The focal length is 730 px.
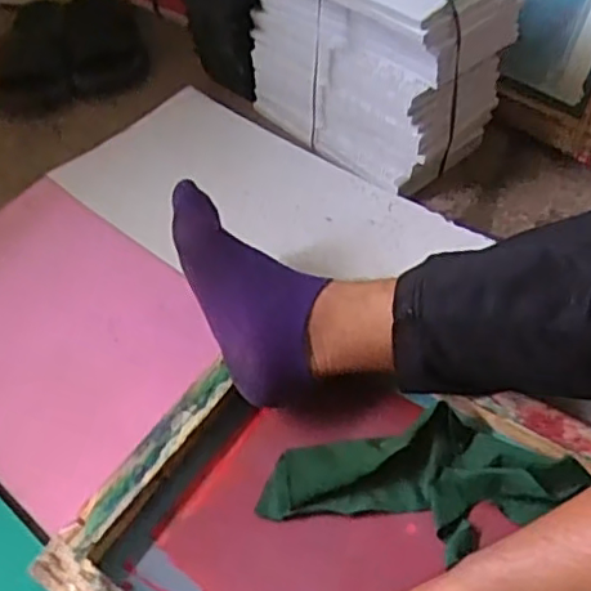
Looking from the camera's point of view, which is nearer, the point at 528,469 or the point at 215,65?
the point at 528,469

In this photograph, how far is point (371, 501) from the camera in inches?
25.25

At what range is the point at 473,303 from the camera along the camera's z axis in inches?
24.01

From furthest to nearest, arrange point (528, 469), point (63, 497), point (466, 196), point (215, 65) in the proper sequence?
1. point (215, 65)
2. point (466, 196)
3. point (63, 497)
4. point (528, 469)

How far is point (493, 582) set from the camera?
1.453 ft

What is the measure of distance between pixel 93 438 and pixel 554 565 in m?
0.458

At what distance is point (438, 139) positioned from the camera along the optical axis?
2.720 ft

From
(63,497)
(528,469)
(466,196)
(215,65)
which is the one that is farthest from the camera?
(215,65)

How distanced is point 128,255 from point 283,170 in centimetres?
21.9

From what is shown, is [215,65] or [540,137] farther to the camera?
[215,65]

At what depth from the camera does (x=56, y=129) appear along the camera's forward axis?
3.317 feet

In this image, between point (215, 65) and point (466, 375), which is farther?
point (215, 65)

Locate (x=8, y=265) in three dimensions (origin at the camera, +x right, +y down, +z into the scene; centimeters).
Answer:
(-32.8, -3.5, 85.6)

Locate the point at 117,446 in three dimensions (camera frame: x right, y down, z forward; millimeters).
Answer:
(-169, 143, 718)

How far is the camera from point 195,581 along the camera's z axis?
62.6 centimetres

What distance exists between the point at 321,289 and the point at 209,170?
28.1cm

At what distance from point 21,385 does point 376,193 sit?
0.442 m

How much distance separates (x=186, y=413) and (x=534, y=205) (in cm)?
47.0

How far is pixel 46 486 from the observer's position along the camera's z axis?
0.701 m

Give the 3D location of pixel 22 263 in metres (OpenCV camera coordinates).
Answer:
(-0.313, -0.038, 0.857)

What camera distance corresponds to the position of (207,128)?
3.131 ft

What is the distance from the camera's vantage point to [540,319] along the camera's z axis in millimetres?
585

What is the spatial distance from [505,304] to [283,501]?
257mm
